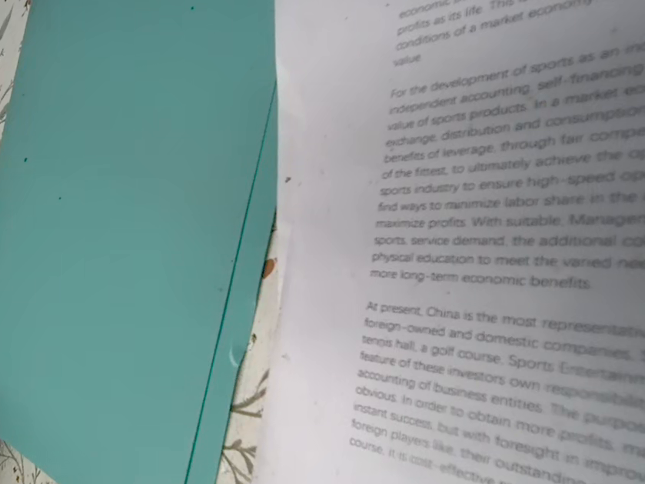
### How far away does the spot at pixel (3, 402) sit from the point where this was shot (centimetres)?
30.3 cm, roughly.

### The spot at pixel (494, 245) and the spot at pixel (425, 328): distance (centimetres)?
~3.1 cm

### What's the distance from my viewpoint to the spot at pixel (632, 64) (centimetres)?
It's about 18.2 cm away.

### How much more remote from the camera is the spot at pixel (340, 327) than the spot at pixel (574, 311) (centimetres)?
Roughly 2.7 cm farther from the camera.

